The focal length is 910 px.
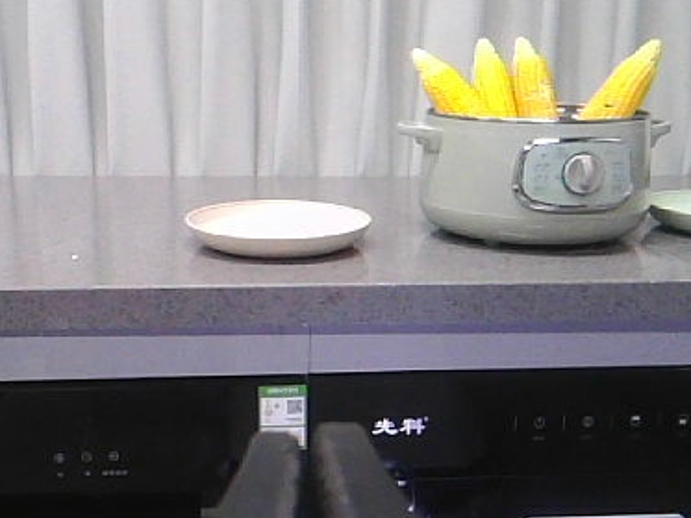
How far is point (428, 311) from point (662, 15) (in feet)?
2.799

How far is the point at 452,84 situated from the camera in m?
1.000

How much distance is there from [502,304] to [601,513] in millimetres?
247

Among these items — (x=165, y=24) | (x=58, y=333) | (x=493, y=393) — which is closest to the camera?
(x=58, y=333)

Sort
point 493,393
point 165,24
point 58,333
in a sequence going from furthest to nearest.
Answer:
point 165,24
point 493,393
point 58,333

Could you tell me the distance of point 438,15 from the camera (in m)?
1.383

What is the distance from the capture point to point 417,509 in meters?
0.889

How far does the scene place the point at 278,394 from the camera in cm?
84.3

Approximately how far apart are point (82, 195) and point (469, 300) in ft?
2.009

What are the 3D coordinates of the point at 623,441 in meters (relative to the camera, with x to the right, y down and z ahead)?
(0.266, 0.175, 0.897)

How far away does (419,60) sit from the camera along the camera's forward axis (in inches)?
40.08

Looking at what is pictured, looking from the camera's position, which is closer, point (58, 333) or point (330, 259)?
point (58, 333)

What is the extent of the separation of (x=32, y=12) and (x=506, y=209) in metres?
0.794

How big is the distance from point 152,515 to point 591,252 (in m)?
0.503

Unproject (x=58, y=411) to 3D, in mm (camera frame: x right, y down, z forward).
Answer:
(-258, 138, 818)

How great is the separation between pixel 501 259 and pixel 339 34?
0.611m

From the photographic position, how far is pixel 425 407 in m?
0.864

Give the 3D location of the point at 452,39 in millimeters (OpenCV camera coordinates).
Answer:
(162, -331, 1391)

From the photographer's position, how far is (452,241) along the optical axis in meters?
0.982

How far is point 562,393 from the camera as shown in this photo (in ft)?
2.876

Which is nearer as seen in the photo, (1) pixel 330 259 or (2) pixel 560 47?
(1) pixel 330 259

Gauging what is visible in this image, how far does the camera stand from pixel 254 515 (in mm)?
93
